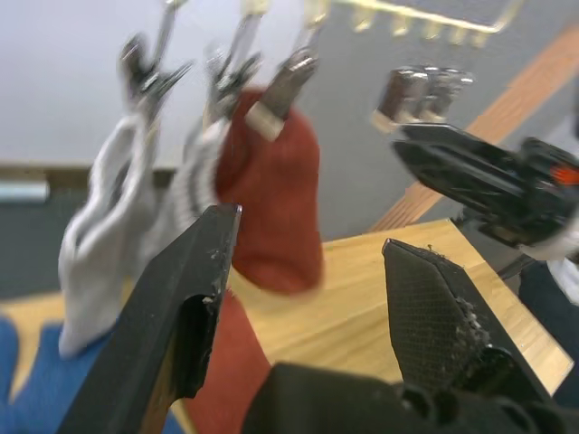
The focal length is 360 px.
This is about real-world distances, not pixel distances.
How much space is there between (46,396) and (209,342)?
254mm

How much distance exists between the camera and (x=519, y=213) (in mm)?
191

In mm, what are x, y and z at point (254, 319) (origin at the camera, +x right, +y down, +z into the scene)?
(-34, 101, 349)

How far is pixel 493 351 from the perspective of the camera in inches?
2.38

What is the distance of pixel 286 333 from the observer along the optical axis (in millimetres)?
347

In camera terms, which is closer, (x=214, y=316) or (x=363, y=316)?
(x=214, y=316)

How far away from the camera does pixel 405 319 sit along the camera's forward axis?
3.39 inches

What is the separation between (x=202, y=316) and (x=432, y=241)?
0.495 m

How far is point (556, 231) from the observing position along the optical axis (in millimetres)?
186

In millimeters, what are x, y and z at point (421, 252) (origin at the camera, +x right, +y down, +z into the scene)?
(34, 9, 91)

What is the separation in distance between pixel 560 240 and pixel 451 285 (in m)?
0.160

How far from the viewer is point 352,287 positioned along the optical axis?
1.343 feet

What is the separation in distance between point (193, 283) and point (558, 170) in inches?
7.83

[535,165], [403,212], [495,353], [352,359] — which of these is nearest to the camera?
[495,353]

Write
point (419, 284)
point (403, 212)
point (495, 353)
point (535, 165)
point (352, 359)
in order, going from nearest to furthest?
point (495, 353) < point (419, 284) < point (535, 165) < point (352, 359) < point (403, 212)

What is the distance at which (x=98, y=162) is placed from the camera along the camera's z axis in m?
0.196

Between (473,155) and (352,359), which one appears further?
(352,359)

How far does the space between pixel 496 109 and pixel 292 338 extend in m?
0.418

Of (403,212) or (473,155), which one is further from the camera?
(403,212)

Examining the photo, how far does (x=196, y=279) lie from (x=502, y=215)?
7.36 inches

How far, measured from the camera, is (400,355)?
87 mm

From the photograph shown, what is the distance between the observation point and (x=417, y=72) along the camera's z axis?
200 millimetres

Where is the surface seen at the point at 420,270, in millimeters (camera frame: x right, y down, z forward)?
(31, 13, 85)
